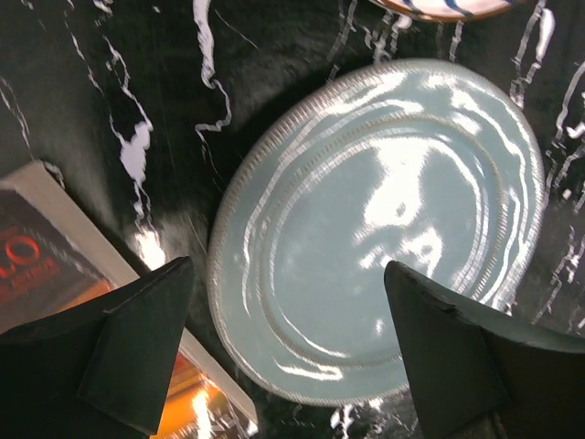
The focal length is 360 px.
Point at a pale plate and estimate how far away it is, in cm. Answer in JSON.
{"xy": [407, 162], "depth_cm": 20.8}
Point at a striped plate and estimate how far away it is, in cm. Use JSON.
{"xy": [441, 14], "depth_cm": 17.1}
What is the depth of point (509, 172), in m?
0.224
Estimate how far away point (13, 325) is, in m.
0.157
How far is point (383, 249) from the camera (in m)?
0.231
